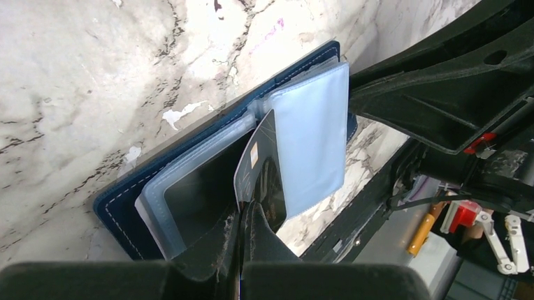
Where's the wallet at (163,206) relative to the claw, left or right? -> left
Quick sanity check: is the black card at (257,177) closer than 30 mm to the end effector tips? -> yep
